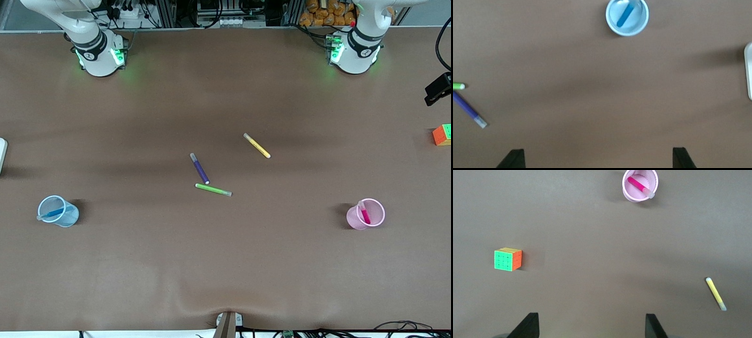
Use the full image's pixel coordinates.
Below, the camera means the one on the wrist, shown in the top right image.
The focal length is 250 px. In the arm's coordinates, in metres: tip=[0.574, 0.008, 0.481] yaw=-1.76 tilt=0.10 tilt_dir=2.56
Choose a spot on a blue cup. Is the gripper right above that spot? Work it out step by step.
Blue cup: at (627, 15)
Where the gripper would land: (616, 46)
Offset right in the image ≈ 0.027 m
Offset up in the image ≈ 0.078 m
Image right, in the arm's axes = (cos(yaw), sin(yaw)) = (cos(-1.76), sin(-1.76)) = (-0.188, -0.982)
Image up, in the arm's axes = (-sin(yaw), cos(yaw)) = (0.982, -0.188)
Move = offset right · image right + offset up · image up = 0.027 · (-0.188, -0.982) + 0.078 · (0.982, -0.188) = (0.072, -0.041) m
Goal = tip + move = (0.574, 0.008) + (0.072, -0.041) = (0.646, -0.033) m
Distance to move = √(0.072² + (-0.041)²) = 0.083 m
Lined up (within 0.02 m)? 0.083 ≥ 0.02, so no
